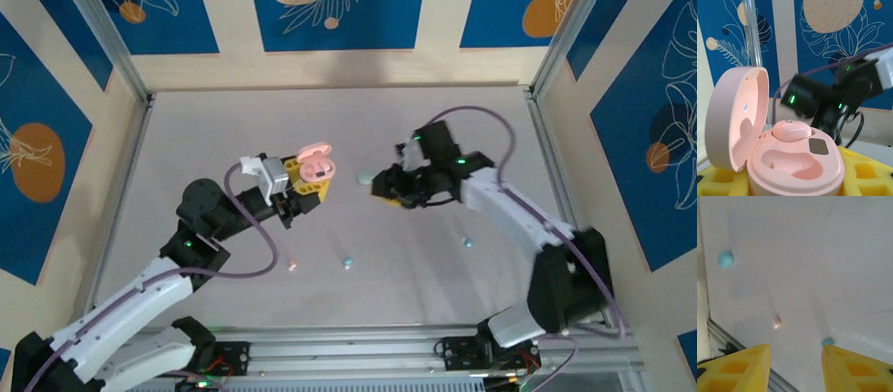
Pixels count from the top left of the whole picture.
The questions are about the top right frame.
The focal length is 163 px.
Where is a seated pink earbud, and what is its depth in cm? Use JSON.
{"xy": [792, 130], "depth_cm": 8.3}
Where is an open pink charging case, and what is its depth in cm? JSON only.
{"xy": [797, 181], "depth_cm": 5.4}
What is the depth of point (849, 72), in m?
0.259
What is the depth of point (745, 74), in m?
0.061
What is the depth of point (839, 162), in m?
0.067
